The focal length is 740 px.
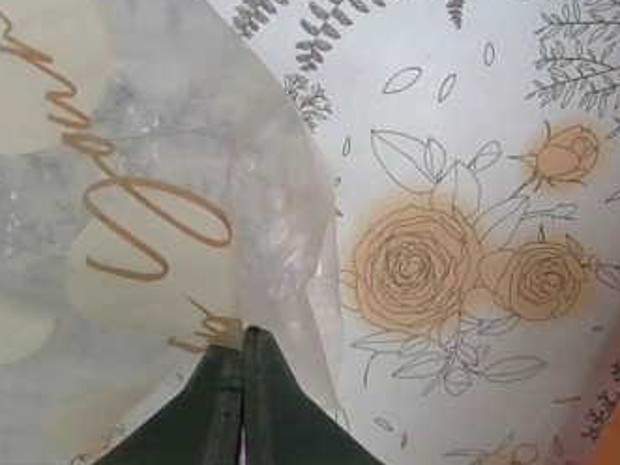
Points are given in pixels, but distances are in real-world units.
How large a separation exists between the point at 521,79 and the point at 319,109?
6.0cm

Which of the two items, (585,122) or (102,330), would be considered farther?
(585,122)

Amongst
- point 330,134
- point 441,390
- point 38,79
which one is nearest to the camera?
point 38,79

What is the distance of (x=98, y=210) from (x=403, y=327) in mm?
102

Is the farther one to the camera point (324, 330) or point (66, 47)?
point (324, 330)

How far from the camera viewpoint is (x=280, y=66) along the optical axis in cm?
21.2

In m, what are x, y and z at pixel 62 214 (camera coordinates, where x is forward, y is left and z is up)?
(0.199, 0.068, 0.005)

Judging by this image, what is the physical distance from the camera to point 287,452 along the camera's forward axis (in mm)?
84

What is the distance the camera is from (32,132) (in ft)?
0.64

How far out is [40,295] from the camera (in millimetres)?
200

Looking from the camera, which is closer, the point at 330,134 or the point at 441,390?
the point at 330,134

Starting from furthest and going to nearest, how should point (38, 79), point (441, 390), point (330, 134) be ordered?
point (441, 390) > point (330, 134) > point (38, 79)

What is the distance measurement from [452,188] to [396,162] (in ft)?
0.06

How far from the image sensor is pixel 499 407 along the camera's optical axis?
0.25 meters

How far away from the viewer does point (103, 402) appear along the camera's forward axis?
207 millimetres

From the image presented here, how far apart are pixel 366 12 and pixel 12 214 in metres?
0.11

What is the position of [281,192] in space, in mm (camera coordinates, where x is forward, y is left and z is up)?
(217, 9, 12)

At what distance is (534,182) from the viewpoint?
230mm

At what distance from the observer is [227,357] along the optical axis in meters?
0.12

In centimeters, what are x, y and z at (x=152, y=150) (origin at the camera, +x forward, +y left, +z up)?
(20.4, 4.4, 2.3)

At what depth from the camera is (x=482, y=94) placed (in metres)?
0.22

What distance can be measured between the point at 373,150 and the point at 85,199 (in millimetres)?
85

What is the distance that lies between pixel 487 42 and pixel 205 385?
14.9 centimetres
